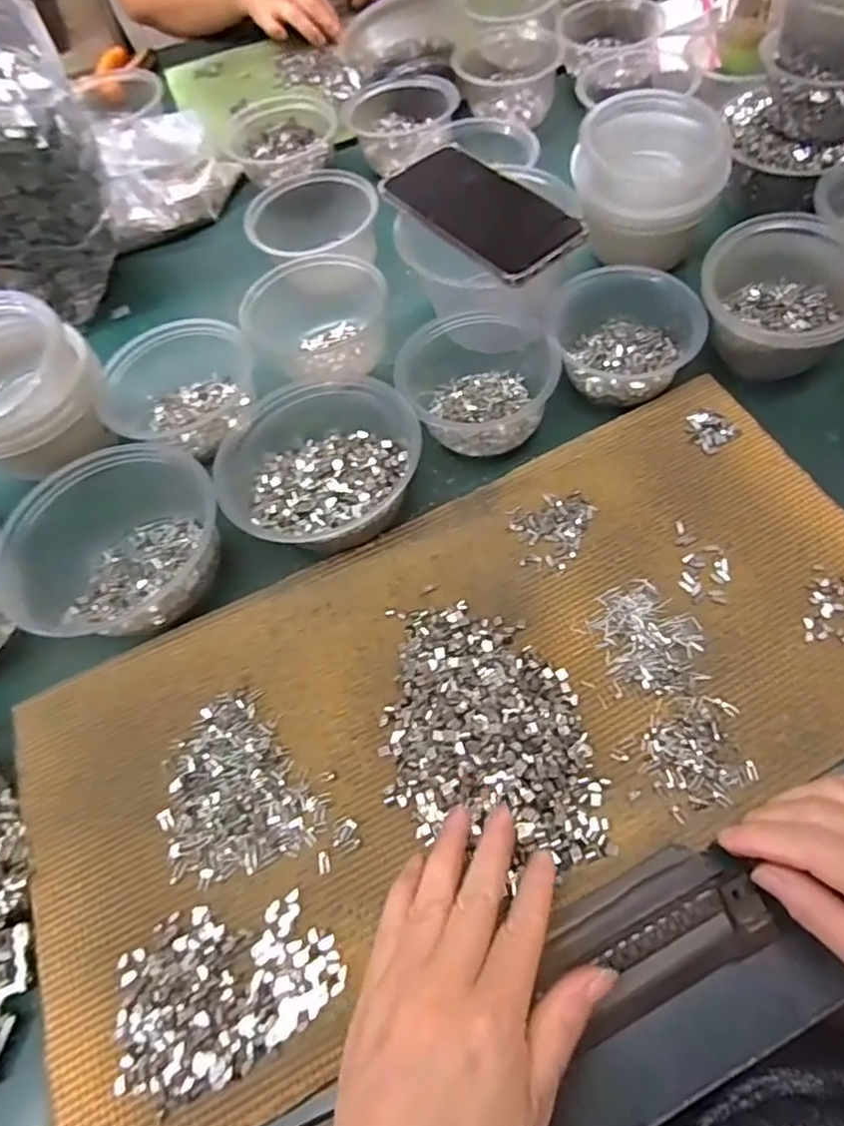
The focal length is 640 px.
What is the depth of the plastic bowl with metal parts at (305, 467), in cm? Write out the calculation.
Edges: (213, 467), (417, 467)
True size ≈ 14.3 cm
Size in the image = 417 − 213 = 204 px
Distance from the camera = focal length × true size / size in the image = 640 × 14.3 / 204 = 44.9 cm
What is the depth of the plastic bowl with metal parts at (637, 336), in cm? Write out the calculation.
Edges: (548, 327), (709, 327)
True size ≈ 12.3 cm
Size in the image = 709 − 548 = 161 px
Distance from the camera = focal length × true size / size in the image = 640 × 12.3 / 161 = 48.9 cm
